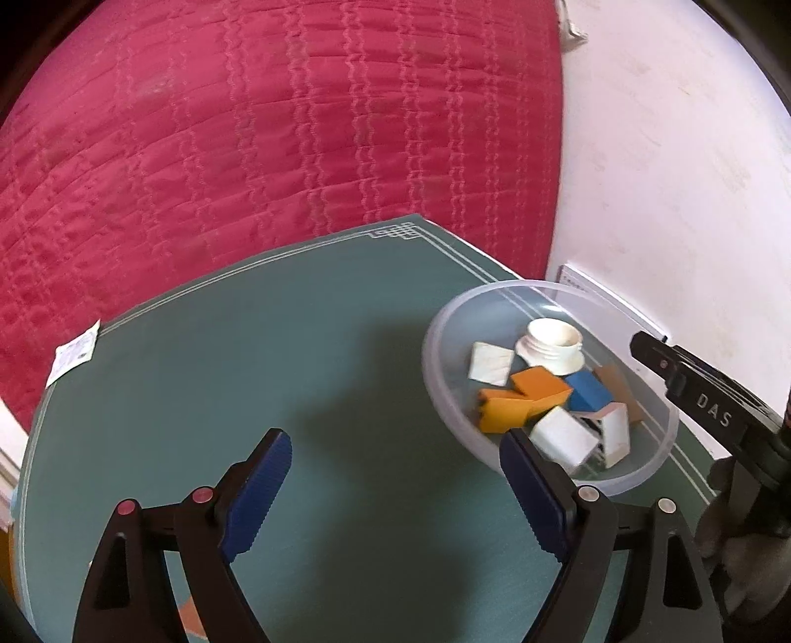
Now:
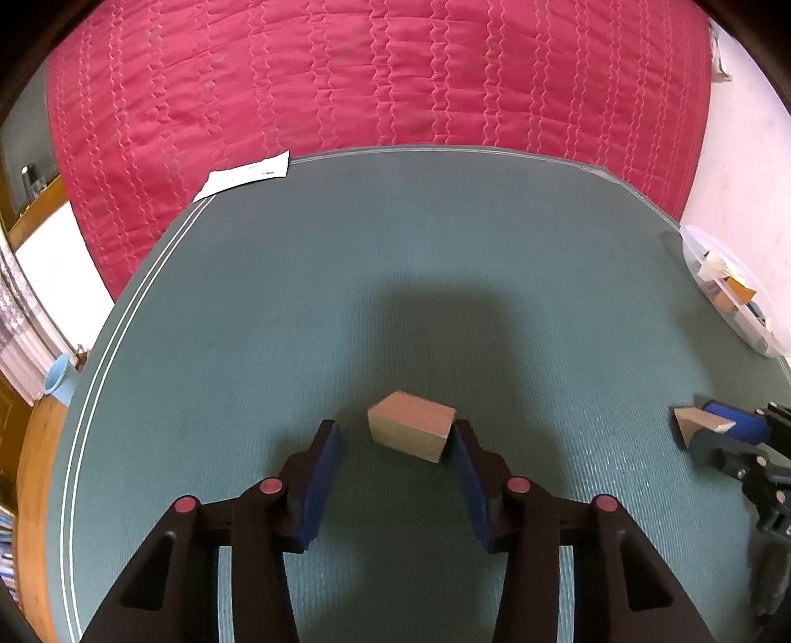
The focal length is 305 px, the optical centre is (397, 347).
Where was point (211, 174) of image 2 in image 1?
[57, 351]
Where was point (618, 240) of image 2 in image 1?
[324, 380]
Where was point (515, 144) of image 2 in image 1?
[298, 233]
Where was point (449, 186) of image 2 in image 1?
[172, 360]
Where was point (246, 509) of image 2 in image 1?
on the gripper
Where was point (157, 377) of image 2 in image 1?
out of view
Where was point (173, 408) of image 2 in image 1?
out of view
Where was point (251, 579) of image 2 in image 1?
on the gripper
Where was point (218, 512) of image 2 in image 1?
on the gripper
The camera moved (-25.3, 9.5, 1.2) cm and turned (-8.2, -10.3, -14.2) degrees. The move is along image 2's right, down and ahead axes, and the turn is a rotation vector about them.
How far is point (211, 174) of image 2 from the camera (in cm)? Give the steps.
Same point in image 1: (57, 351)
Lens distortion: too large to triangulate
Depth ≈ 38.1 cm
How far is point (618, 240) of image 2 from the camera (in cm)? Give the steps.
Same point in image 1: (324, 380)
Lens distortion: too large to triangulate
Depth ≈ 24.8 cm
